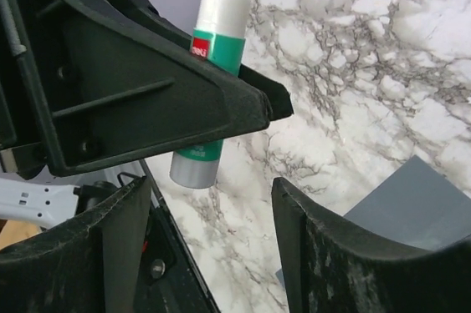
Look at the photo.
### Measure the sideways offset of the small white cap at pixel 224,9 from the jaws. In cm, please. Reply in plain English.
Measured left/right from the fingertips, the small white cap at pixel 224,9 sits 0.7 cm to the right.

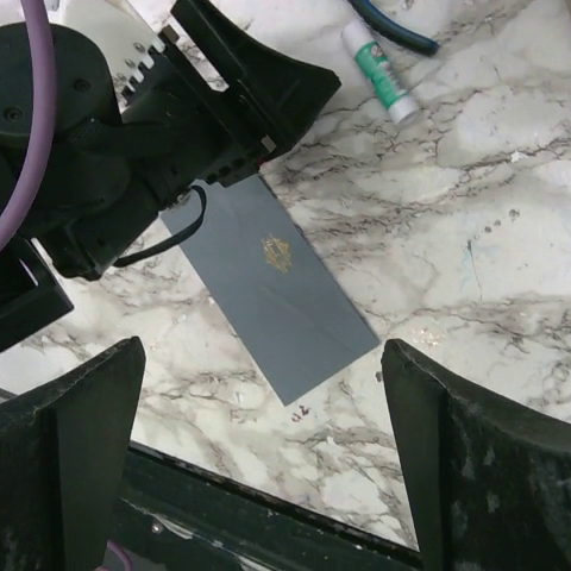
### Measure the sideways offset of the glue stick from the jaws. In cm, please. Reply in plain English.
Measured left/right from the fingertips, the glue stick sits 6.9 cm to the right.

